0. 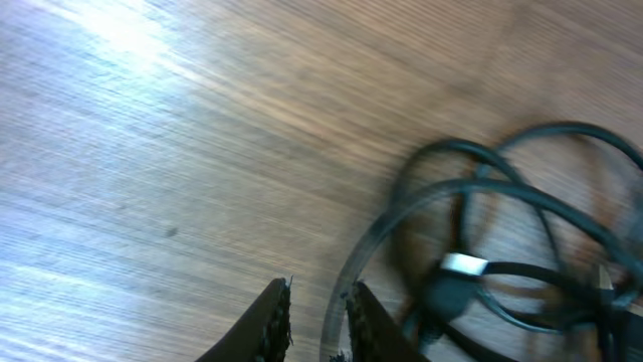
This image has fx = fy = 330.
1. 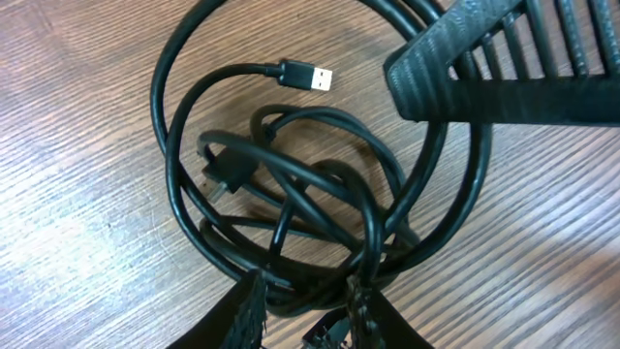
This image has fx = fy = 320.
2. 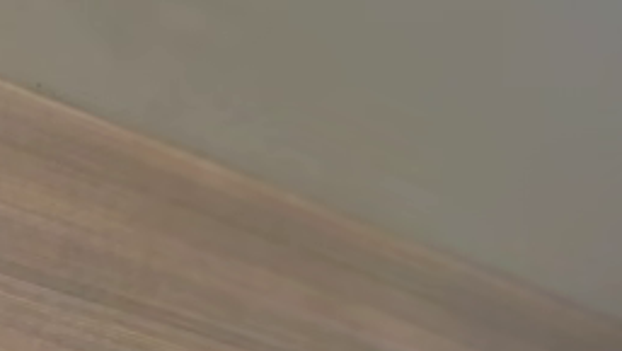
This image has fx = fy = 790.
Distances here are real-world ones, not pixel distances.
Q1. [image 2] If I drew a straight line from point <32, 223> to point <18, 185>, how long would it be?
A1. About 0.039m apart.

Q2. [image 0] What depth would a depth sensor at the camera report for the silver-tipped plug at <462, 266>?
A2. Estimated at 0.160m.

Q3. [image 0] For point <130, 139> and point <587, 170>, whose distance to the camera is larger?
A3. Point <587, 170>.

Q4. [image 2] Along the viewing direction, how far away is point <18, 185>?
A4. Looks like 0.458m.

